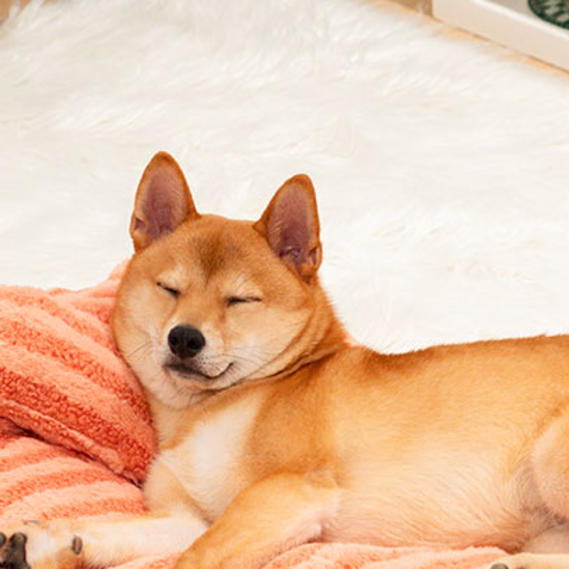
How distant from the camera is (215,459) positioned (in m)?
1.88

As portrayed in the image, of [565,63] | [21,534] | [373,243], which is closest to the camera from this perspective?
[21,534]

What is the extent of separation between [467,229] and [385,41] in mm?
648

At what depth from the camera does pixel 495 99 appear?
3149mm

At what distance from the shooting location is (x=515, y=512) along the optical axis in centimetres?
182

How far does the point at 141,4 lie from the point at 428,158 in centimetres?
73

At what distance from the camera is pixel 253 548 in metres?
1.76

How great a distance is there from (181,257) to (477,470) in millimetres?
352

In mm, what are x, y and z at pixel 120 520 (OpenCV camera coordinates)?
(-150, 217, 1844)

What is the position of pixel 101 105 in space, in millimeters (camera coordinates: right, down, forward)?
(-284, -278, 3172)

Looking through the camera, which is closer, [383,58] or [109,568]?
[109,568]

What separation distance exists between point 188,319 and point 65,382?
173 millimetres

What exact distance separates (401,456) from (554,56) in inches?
61.3

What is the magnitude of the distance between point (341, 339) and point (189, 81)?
4.30ft

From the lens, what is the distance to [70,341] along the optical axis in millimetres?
2012

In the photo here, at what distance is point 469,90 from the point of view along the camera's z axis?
3.18m

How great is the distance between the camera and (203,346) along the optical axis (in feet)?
6.17

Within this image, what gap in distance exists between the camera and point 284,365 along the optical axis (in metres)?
1.94

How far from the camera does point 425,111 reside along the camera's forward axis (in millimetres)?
3130

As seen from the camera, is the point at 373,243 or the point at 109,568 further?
the point at 373,243

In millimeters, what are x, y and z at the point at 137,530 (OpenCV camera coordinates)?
(-134, 225, 1837)

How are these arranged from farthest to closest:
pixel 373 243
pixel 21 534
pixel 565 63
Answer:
pixel 565 63 → pixel 373 243 → pixel 21 534
